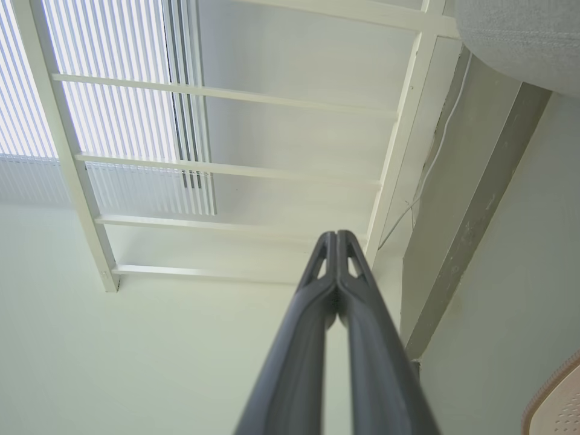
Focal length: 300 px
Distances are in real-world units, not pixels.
> How much is the distance from the spot at x=185, y=188 to the spot at x=495, y=112?
86.7 centimetres
> Which is nearer to us in this shot, the spot at x=495, y=112 or the spot at x=93, y=295?
the spot at x=495, y=112
> what depth is the spot at x=304, y=132 at
92.5 centimetres
> Tell me how much more distant the spot at x=12, y=287 is than the spot at x=283, y=233.
13.4 centimetres
